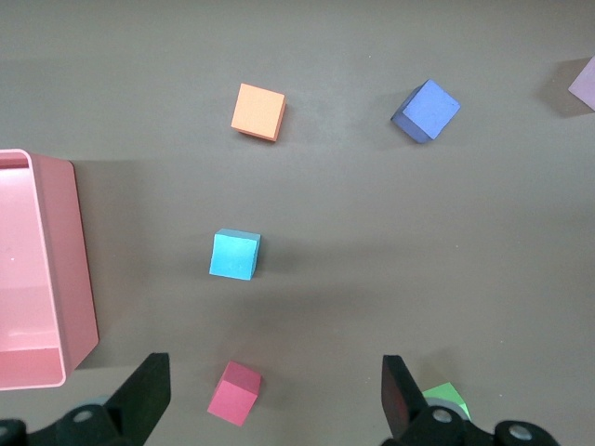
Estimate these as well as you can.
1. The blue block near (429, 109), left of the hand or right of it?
Right
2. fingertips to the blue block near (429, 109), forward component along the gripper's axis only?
34.4 centimetres
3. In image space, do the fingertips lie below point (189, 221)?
Yes
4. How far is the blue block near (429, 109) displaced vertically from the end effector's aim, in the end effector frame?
Up 19.4 centimetres
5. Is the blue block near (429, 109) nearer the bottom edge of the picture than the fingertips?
No
